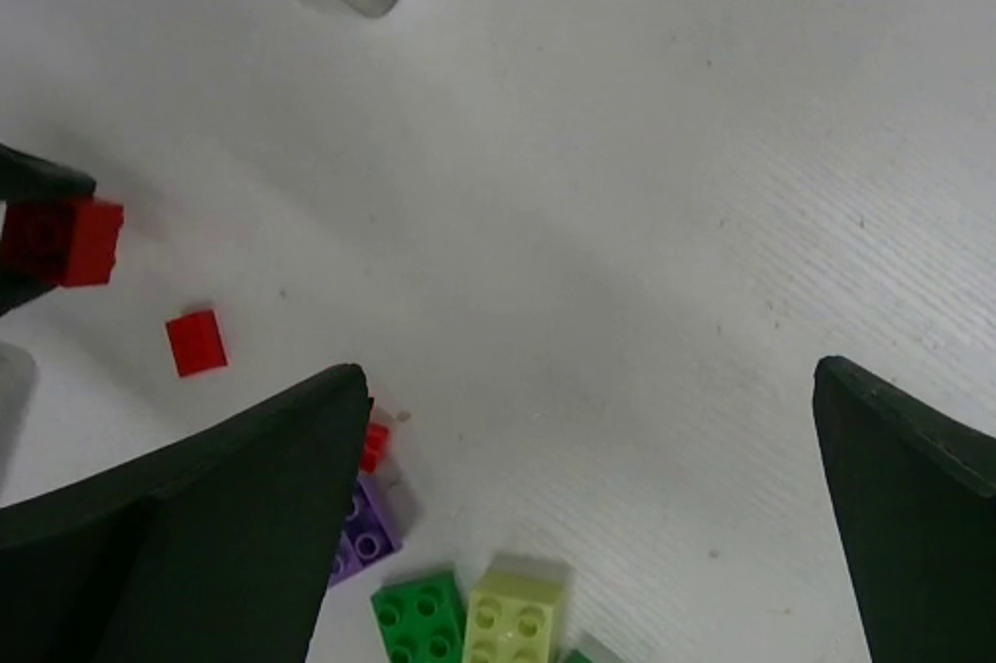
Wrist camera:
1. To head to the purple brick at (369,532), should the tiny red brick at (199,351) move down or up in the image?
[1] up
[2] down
[2]
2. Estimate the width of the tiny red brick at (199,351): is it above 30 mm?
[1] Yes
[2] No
[2]
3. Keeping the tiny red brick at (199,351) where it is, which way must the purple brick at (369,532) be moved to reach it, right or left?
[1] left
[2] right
[1]
